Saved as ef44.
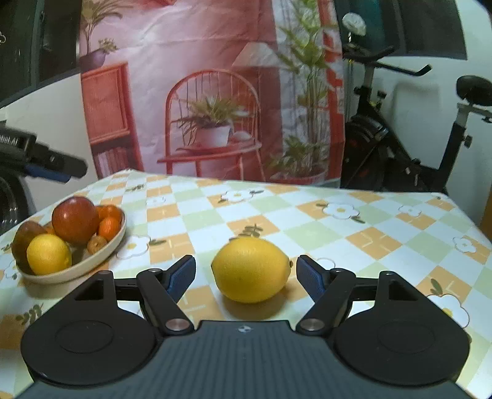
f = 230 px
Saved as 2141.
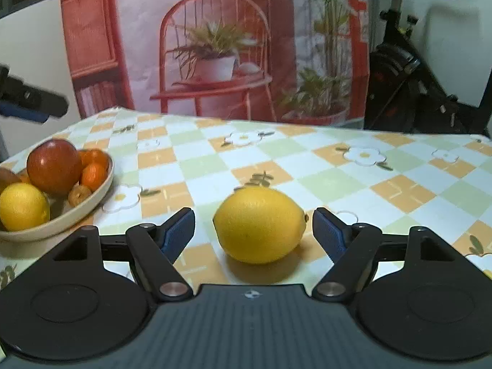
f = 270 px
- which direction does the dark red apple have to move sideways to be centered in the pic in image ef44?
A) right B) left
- A
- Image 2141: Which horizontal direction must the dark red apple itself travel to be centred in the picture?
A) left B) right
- B
